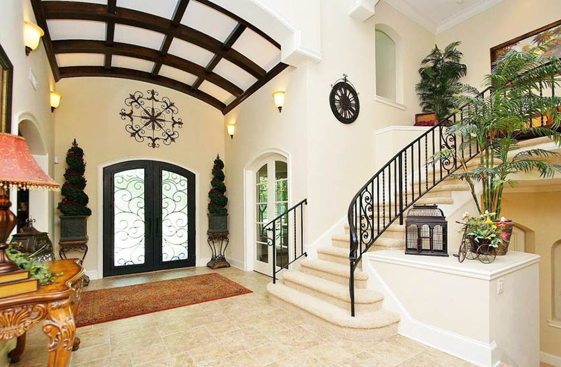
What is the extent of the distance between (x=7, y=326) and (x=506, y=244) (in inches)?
161

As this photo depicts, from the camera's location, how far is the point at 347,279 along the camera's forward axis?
3533 millimetres

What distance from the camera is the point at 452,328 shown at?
269 centimetres

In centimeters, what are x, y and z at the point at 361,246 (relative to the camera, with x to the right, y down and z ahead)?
(97, 75, 365)

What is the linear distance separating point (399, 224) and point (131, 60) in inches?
215

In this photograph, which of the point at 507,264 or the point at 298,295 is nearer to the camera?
the point at 507,264

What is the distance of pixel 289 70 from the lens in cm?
487

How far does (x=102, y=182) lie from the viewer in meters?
5.79

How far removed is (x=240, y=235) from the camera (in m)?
6.23

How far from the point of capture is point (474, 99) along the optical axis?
3413 mm

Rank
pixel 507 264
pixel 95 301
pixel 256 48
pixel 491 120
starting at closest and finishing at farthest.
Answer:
pixel 507 264
pixel 491 120
pixel 95 301
pixel 256 48

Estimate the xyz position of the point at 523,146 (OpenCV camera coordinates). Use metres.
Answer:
(3.22, -0.49, 4.03)

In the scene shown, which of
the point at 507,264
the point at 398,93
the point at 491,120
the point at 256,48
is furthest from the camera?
the point at 398,93

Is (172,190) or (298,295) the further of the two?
(172,190)

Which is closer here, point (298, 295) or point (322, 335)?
point (322, 335)

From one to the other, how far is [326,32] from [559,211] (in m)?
5.02

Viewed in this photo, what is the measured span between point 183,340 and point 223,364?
66 centimetres

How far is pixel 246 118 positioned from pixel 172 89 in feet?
5.97

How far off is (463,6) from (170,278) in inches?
300

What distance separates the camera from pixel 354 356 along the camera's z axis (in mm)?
2646

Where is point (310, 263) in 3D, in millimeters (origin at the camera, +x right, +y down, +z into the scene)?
(399, 1075, 4094)

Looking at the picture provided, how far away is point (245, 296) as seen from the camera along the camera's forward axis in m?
4.36

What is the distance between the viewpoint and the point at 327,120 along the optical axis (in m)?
4.65
